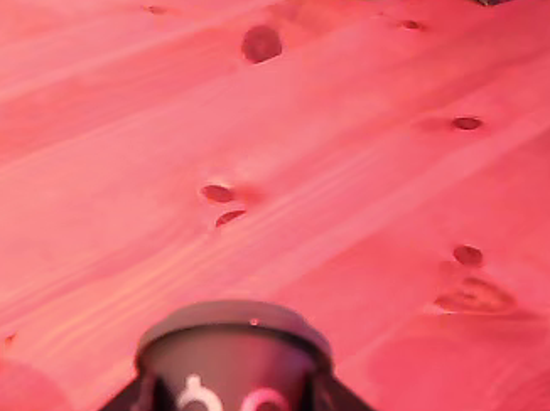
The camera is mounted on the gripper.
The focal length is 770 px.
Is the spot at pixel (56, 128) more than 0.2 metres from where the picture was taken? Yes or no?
Yes.

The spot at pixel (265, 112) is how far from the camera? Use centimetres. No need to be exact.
Around 45 centimetres.

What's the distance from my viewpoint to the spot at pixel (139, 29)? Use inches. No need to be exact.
Around 19 inches.

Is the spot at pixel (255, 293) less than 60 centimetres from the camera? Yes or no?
Yes.

